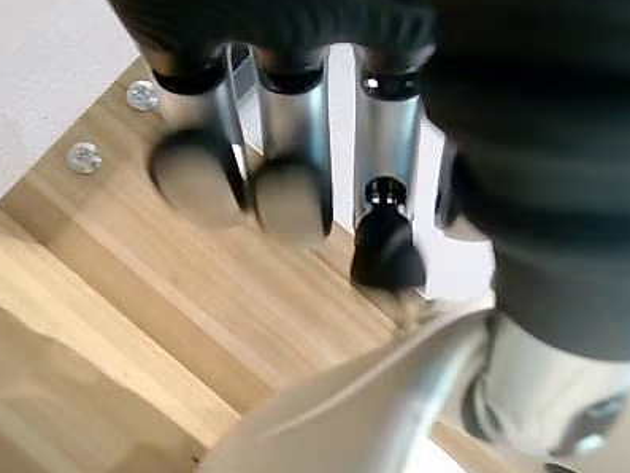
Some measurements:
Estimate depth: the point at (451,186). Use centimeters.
around 6.7 centimeters

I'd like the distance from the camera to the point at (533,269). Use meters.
around 0.060 meters

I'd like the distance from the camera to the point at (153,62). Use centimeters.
around 8.9 centimeters

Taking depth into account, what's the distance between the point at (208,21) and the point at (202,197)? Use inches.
around 2.1 inches

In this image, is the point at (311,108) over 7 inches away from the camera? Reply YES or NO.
NO

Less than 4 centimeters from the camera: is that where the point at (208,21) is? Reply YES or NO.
NO

